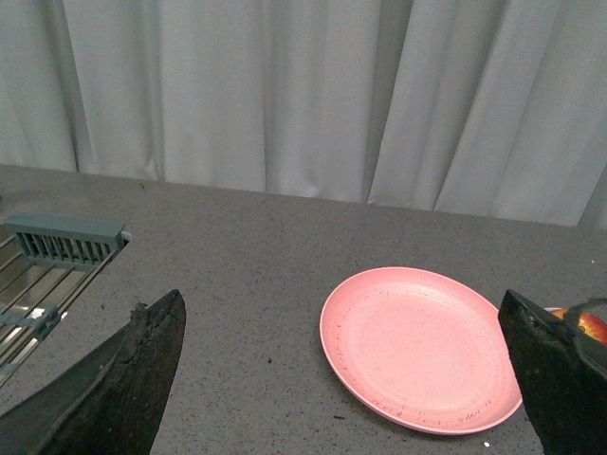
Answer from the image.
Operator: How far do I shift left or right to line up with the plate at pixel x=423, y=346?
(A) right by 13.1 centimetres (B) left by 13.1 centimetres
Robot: A
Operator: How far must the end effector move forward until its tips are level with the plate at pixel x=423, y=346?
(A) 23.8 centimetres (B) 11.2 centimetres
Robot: A
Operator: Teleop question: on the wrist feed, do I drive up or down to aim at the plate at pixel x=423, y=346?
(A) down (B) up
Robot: A
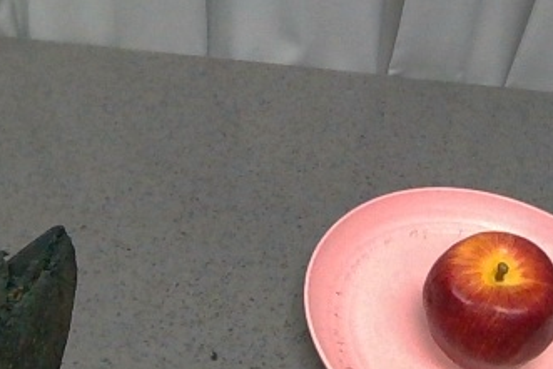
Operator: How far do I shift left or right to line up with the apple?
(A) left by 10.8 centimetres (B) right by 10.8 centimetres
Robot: B
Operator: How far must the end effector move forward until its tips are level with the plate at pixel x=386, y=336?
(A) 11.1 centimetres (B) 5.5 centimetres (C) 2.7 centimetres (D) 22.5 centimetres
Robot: D
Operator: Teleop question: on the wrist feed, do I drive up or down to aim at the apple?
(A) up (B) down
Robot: B
